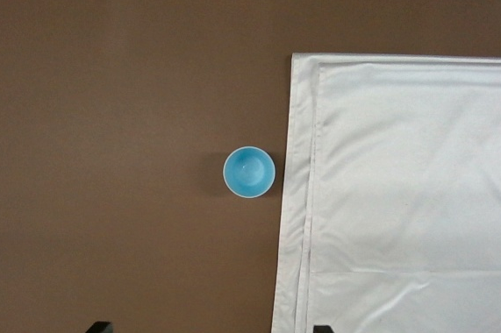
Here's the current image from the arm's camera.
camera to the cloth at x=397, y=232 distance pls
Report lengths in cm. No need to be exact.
Its depth is about 59cm.
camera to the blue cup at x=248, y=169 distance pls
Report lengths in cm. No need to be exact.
Its depth is about 59cm.
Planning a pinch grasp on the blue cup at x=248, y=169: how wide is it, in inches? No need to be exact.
It measures about 3in.
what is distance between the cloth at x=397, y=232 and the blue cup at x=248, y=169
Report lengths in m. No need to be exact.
0.28m
